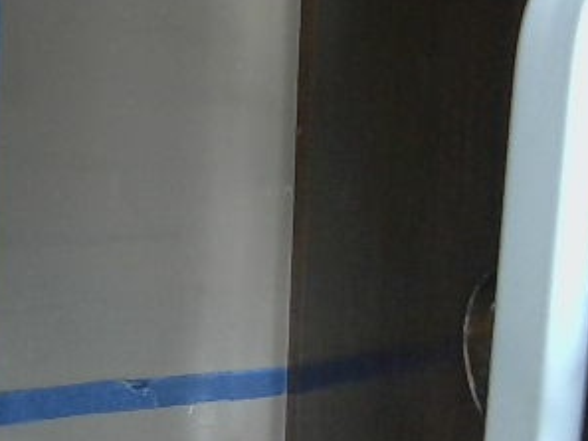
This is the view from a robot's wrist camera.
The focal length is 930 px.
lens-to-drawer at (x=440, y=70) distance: 21 centimetres.
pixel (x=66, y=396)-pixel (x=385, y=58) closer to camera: Pixel (x=385, y=58).
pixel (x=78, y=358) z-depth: 28 centimetres.
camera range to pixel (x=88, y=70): 26 centimetres.
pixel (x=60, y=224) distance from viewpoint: 27 centimetres.
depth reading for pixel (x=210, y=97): 27 centimetres.
